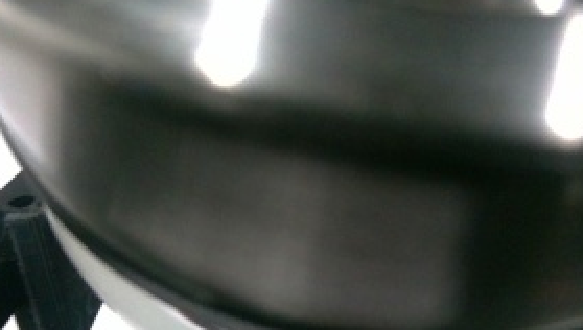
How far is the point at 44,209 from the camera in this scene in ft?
0.25

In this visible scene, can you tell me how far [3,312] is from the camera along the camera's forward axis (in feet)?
0.24

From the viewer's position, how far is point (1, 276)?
0.07m

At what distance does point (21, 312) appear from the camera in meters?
0.08

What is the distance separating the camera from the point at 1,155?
239mm
